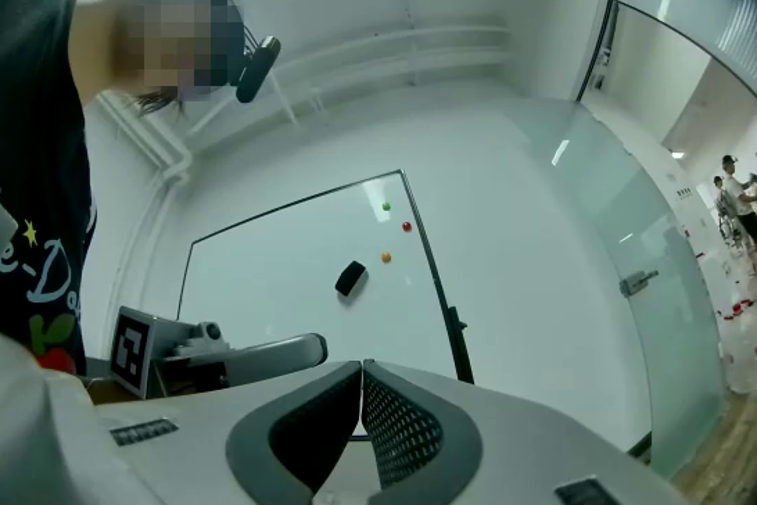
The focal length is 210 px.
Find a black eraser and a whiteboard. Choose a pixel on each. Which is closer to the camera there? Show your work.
Black eraser: pixel (355, 269), depth ≈ 60.5 cm
Whiteboard: pixel (262, 278), depth ≈ 71.1 cm
Depths: 60.5 < 71.1
Closer: black eraser
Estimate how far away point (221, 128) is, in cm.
162.1
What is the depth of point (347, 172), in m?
1.342
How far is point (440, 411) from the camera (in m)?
0.059
